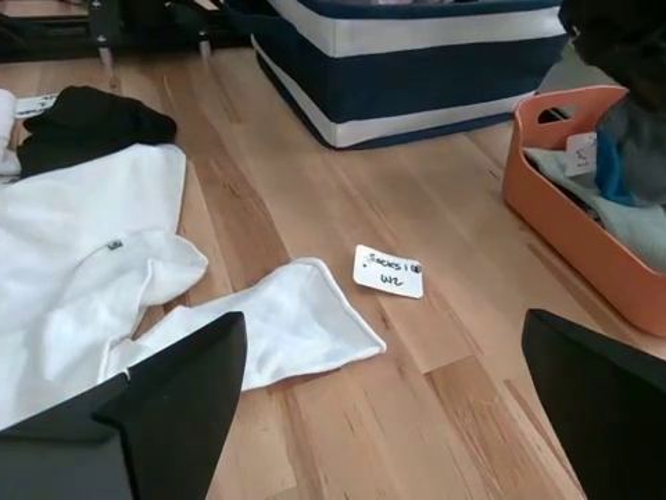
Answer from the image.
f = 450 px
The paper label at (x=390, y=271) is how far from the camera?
12.5 inches
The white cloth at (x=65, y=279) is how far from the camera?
11.1 inches
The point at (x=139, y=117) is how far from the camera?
15.3 inches
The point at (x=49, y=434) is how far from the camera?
2.2 inches
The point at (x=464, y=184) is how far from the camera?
15.8 inches
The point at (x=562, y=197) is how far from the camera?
12.4 inches
